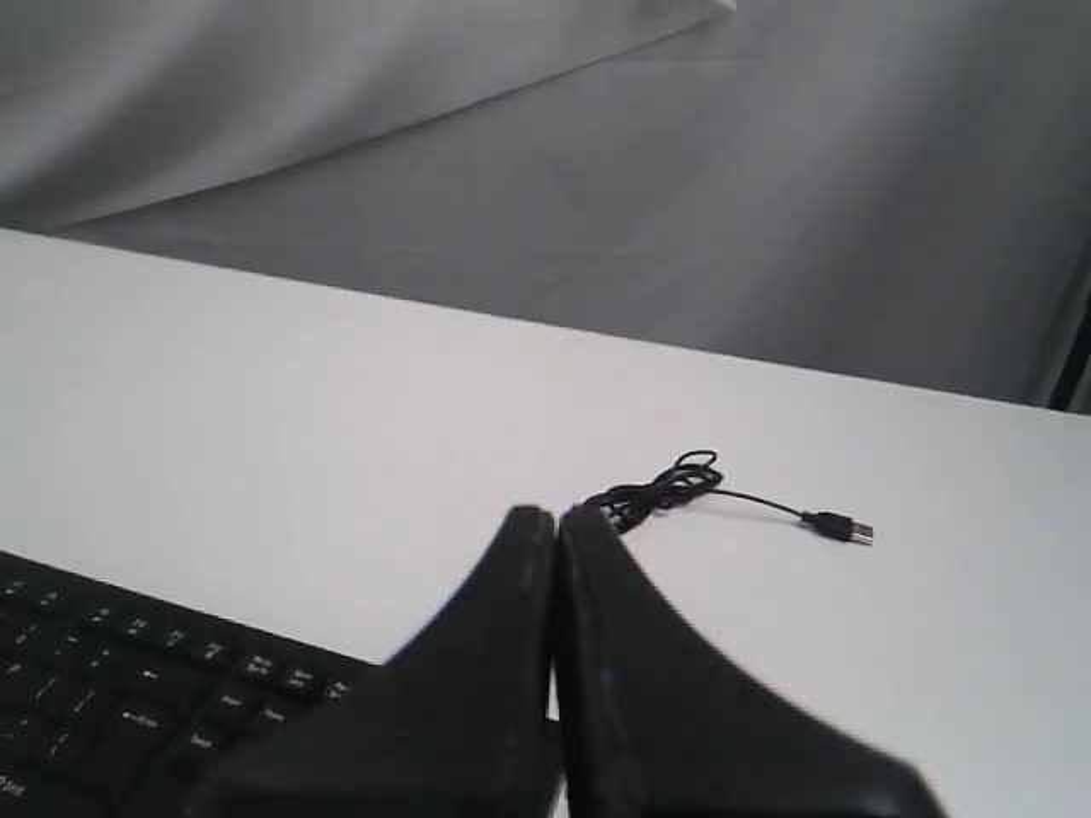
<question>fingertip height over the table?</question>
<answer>22.6 cm</answer>
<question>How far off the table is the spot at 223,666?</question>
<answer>2.4 cm</answer>
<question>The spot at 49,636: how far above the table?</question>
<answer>2.2 cm</answer>
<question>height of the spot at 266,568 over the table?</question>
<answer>0.0 cm</answer>
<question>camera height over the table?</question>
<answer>31.5 cm</answer>
